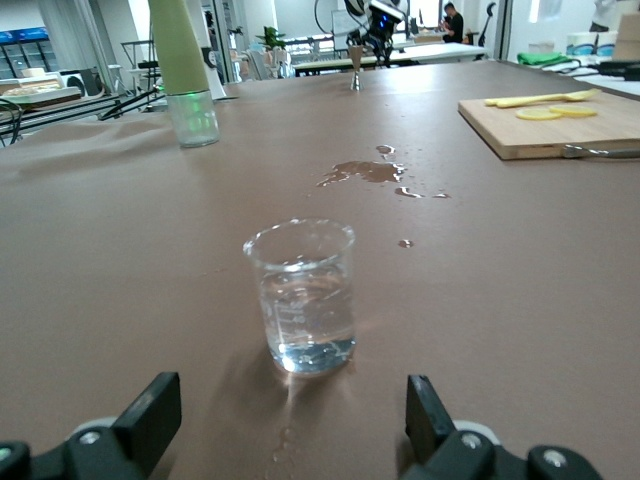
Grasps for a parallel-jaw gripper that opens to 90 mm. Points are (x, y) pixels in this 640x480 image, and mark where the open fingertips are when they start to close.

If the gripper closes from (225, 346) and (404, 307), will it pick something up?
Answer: No

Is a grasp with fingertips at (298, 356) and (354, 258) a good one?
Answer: Yes

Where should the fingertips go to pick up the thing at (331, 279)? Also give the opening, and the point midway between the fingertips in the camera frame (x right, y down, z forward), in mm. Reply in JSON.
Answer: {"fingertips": [[226, 314], [388, 282]], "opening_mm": 87, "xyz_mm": [-7, 30, 203]}

